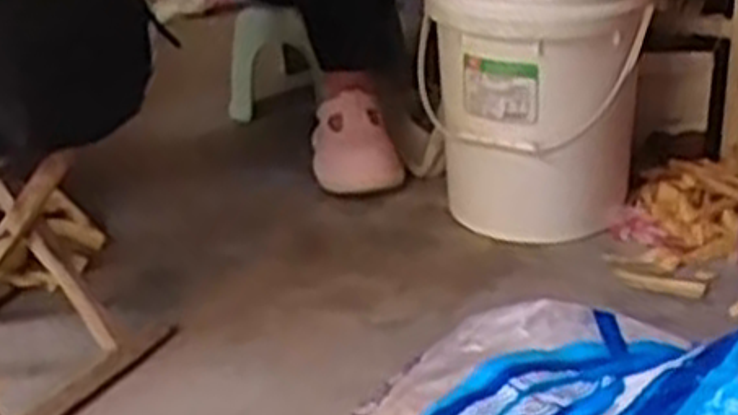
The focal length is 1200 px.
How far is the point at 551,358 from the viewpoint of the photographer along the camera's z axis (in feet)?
2.760

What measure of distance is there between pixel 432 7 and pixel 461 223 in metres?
0.304

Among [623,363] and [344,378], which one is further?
[344,378]

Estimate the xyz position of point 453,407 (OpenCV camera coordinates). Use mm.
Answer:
(57, 133, 806)

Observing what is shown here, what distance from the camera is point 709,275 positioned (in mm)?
1468

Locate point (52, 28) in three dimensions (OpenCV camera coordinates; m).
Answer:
(-0.294, -0.168, 1.148)

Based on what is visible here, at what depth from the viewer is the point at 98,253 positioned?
1.617 meters

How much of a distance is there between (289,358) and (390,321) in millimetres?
139

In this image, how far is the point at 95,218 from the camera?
1.638 meters

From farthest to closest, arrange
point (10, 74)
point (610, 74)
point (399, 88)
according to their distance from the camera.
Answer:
point (399, 88) → point (610, 74) → point (10, 74)

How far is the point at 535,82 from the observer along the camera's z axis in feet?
4.724

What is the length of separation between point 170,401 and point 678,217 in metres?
0.677

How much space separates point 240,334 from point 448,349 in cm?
57.7

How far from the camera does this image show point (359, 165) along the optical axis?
5.635ft

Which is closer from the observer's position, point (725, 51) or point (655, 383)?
point (655, 383)

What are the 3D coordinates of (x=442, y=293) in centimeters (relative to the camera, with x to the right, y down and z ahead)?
(9.0, 10.5, 147.2)

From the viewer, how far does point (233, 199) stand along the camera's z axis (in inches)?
66.79

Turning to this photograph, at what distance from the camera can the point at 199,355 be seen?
4.526ft

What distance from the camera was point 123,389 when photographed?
4.296ft

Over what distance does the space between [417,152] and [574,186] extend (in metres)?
0.286

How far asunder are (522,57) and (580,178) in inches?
8.10

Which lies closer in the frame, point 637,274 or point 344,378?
point 344,378

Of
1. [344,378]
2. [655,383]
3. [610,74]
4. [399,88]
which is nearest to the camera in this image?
[655,383]
